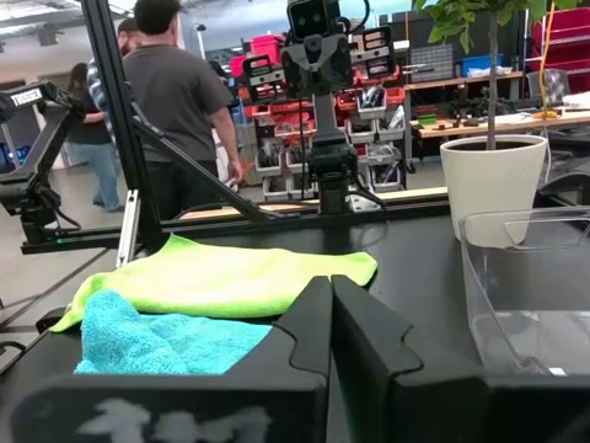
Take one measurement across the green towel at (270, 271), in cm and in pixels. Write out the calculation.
Physical size ≈ 38.4 cm
Edges: (82, 286), (375, 264)
Size in pixels = √((375 − 82)² + (286 − 264)²) = 294 px
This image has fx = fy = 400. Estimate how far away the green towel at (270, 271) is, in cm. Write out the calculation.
Depth = focal length × physical size / size in pixels = 400 × 38.4 / 294 = 52.2 cm
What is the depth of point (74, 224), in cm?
85.4
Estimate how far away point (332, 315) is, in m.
0.09
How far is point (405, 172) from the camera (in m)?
2.30
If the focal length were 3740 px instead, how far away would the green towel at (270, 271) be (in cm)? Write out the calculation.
Depth = focal length × physical size / size in pixels = 3740 × 38.4 / 294 = 488.5 cm
